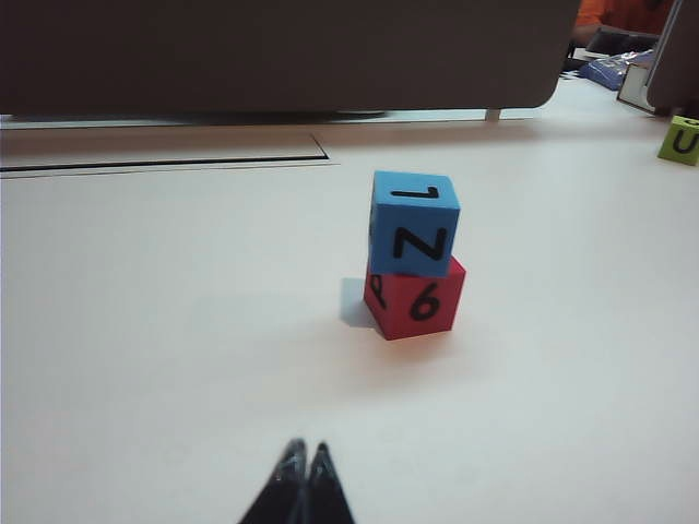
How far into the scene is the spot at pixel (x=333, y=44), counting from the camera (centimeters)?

67.3

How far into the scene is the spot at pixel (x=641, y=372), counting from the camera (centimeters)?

33.3

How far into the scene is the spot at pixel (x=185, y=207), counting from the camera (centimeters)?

48.0

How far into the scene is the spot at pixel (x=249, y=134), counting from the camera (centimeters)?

67.0

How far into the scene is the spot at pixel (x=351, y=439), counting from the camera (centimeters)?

26.9

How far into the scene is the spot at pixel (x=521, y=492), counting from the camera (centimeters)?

25.0

